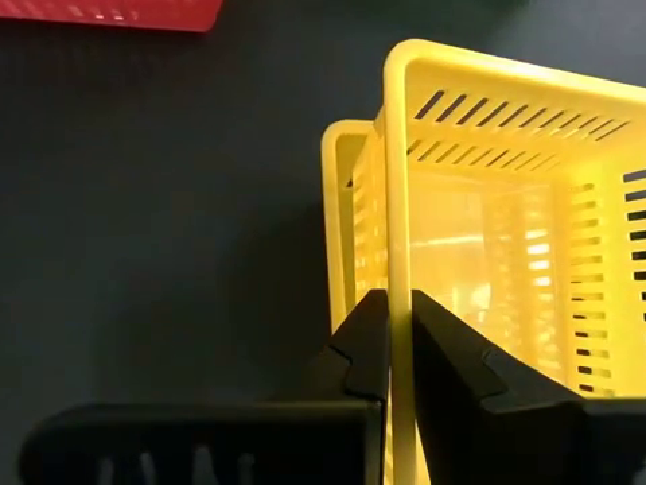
1. Is the surface at (42, 416) less than 8 centimetres out from the lens? Write 1 for yes and 0 for no.
0
2. So how far away from us is the surface at (62, 183) in this picture?
18.3 centimetres.
3. Guess how far the surface at (76, 20) is from the lens.
18.2 centimetres.
4. Of the surface at (240, 42) and the surface at (583, 270), which lies nearer to the camera?
The surface at (583, 270).
5. Compute the depth of the surface at (355, 37) in camera coordinates.
21.2 centimetres.
6. Depth estimate for the surface at (151, 231), please.
18.8 centimetres.
